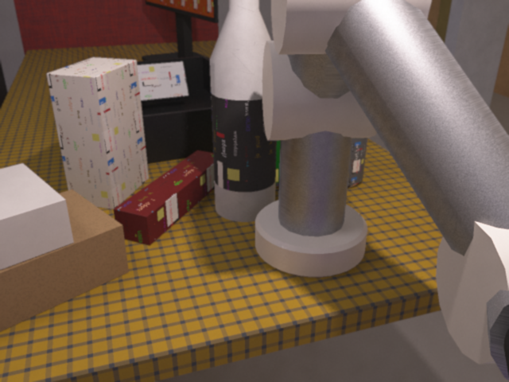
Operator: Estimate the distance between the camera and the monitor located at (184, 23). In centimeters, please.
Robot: 134.2cm
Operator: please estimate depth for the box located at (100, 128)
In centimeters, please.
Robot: 56.5cm
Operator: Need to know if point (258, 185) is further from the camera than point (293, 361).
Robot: no
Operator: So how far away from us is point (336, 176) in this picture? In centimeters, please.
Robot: 46.6cm
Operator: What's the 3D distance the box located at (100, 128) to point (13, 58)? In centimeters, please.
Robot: 366.6cm
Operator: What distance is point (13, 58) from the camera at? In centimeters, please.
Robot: 369.9cm
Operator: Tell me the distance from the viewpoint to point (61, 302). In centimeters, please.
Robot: 44.9cm
